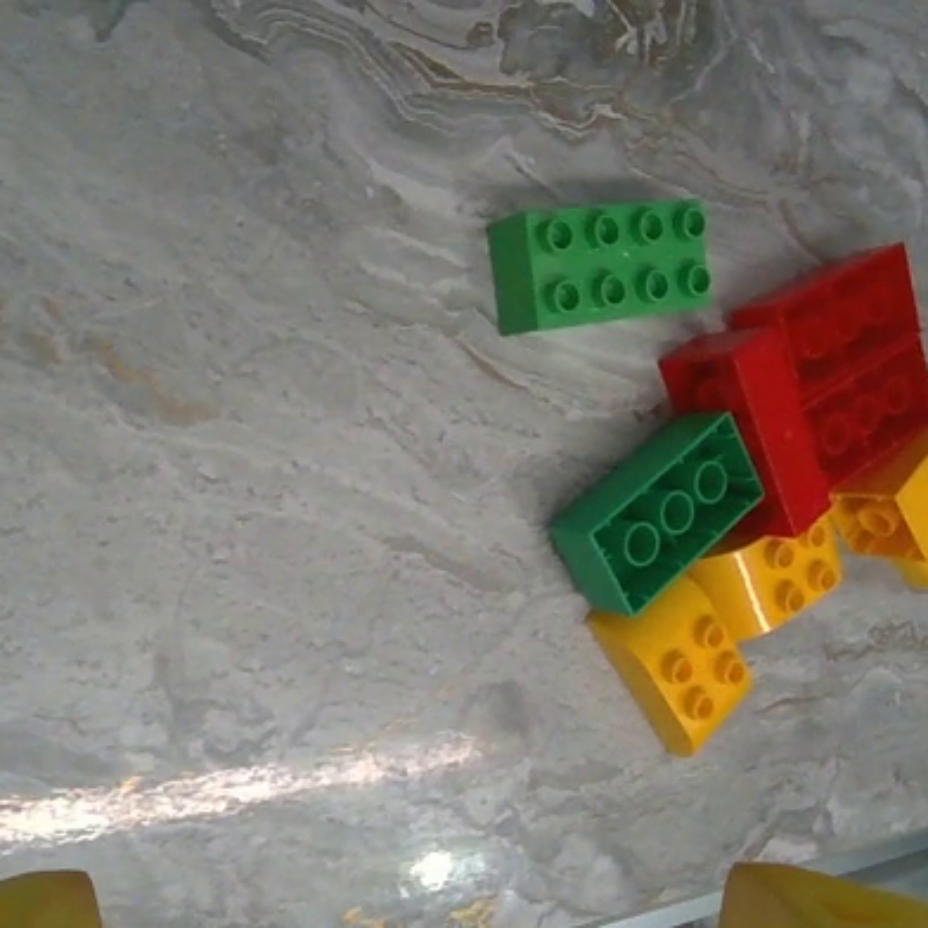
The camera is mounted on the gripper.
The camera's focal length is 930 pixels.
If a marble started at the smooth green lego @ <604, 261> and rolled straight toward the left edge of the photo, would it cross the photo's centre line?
yes

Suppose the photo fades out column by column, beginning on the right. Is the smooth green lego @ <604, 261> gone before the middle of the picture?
yes

